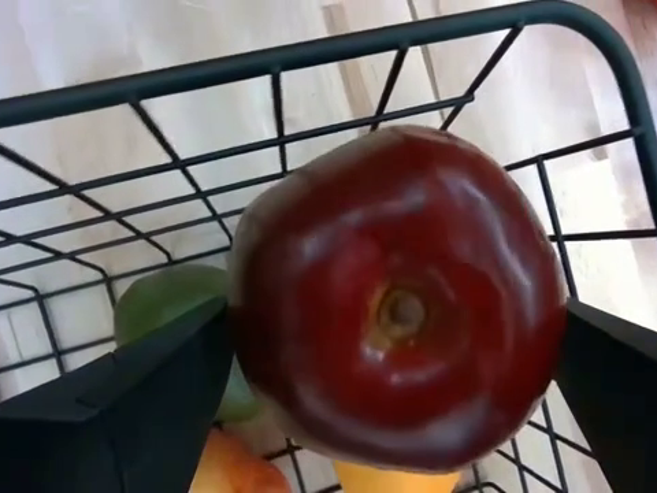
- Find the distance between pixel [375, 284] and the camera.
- The estimated depth of pixel [375, 284] from the camera is 8.2 cm.
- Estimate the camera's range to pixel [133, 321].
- The distance from the camera to pixel [133, 321] is 17.3 cm.
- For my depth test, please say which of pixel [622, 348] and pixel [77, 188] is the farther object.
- Of the two, pixel [622, 348] and pixel [77, 188], the farther is pixel [77, 188].
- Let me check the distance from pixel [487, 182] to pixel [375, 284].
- The estimated distance from pixel [375, 284] to pixel [487, 182] is 2.9 cm.
